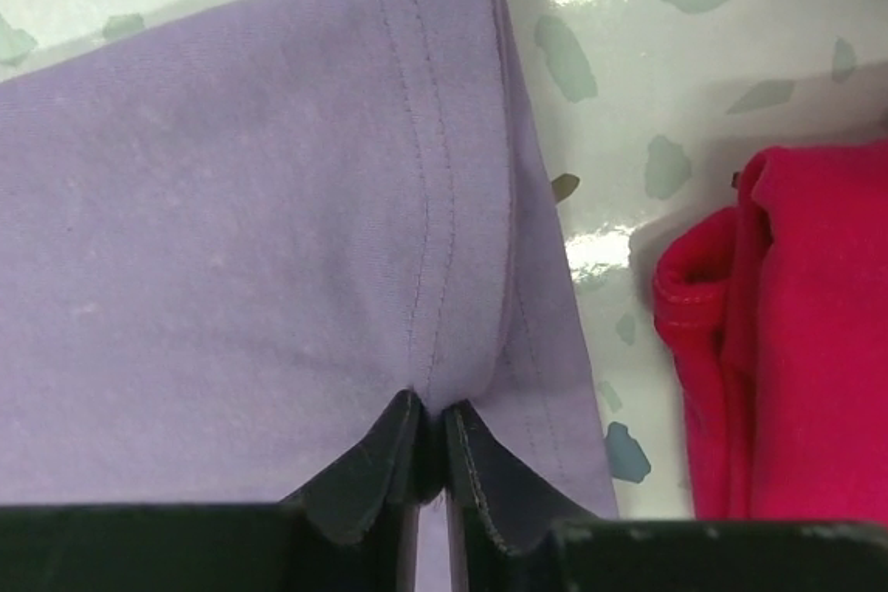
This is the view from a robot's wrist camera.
A person stands in front of the camera, facing it. Which of their hands, right or left, is nearer to the folded red t-shirt at (828,340)?
[1] right [2] left
2
If the two vertical halves of the frame changed places, would the part of the red shirt at (828,307) be found to the left of the centre line?
[1] yes [2] no
1
